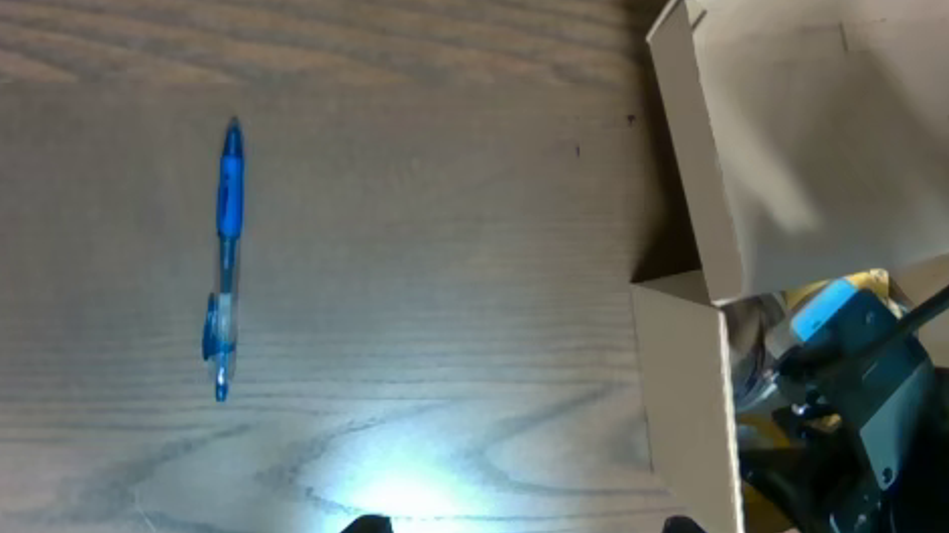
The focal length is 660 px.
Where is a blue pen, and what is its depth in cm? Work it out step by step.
Pixel: (221, 313)
Edges: (216, 400), (230, 122)
Span in the image = √((230 − 216)² + (400 − 122)²) = 278 px
Physical span ≈ 14.7 cm
Distance from the camera = focal length × physical span ÷ span in the image = 660 × 14.7 ÷ 278 = 34.9 cm
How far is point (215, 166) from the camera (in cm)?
33.5
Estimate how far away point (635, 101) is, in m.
0.39
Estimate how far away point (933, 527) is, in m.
0.26
